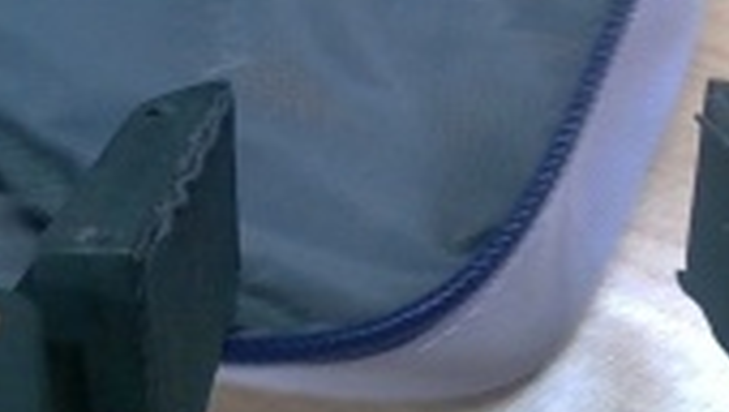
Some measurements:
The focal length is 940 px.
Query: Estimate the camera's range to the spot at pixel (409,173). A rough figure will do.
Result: approx. 15 centimeters
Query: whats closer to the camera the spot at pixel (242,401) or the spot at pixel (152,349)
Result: the spot at pixel (152,349)
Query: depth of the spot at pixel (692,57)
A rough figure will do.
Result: approx. 16 centimeters
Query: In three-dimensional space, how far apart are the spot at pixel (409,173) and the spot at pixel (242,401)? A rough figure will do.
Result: approx. 4 centimeters
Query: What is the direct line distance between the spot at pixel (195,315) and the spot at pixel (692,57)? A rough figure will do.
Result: approx. 11 centimeters
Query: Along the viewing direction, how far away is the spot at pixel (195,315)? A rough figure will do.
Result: approx. 8 centimeters
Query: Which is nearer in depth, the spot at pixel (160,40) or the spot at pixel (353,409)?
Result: the spot at pixel (353,409)
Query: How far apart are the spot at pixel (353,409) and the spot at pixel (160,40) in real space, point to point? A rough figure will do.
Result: approx. 7 centimeters
